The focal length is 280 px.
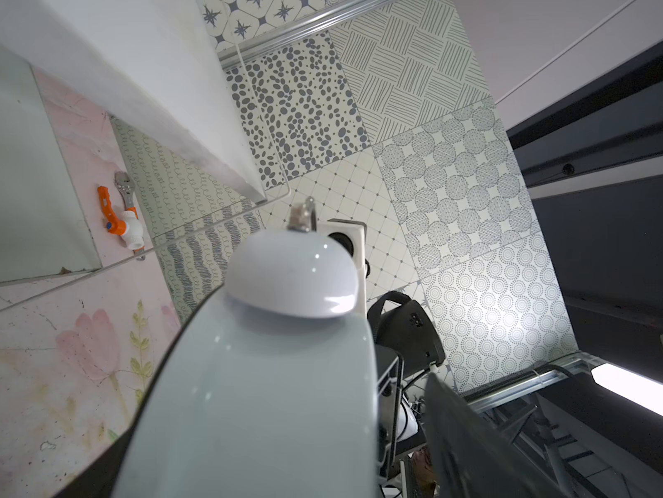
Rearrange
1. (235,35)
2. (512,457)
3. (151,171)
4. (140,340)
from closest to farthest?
(512,457) < (140,340) < (235,35) < (151,171)

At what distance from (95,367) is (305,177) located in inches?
22.16

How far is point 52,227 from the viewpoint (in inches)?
8.34

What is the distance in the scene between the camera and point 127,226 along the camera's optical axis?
1.716 feet

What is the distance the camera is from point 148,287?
1.877 ft

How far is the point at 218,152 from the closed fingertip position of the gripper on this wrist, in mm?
103

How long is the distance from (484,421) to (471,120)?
0.835m

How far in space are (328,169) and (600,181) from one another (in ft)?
6.213

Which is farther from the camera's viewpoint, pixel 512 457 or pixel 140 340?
pixel 140 340

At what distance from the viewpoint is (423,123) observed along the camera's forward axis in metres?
0.754

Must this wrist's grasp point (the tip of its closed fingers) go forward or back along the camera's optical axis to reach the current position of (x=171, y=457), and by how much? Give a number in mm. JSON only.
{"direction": "back", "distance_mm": 38}

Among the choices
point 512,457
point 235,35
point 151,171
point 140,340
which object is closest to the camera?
point 512,457

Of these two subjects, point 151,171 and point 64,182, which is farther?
point 151,171

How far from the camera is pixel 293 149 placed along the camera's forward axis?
2.413ft

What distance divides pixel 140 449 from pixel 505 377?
942 mm

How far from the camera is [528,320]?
2.613 feet

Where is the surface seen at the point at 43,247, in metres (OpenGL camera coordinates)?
(-0.226, 0.001, -0.200)

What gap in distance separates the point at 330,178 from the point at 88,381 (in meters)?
0.614

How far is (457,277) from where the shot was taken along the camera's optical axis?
2.528 ft

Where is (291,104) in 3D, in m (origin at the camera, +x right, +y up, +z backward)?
(-0.110, 0.364, -0.734)

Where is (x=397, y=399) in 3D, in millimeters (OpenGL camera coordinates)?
(38, -82, -169)

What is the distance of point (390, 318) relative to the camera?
26.5 centimetres

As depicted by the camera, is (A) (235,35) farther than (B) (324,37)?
No

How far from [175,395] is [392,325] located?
0.220 meters

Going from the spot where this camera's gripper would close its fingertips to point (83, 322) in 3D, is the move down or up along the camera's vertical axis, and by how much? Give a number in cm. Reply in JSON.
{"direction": "down", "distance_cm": 5.5}

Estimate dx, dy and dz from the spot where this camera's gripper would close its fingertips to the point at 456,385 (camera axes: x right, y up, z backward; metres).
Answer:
(0.339, -0.295, -0.696)

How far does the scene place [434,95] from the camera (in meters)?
0.755
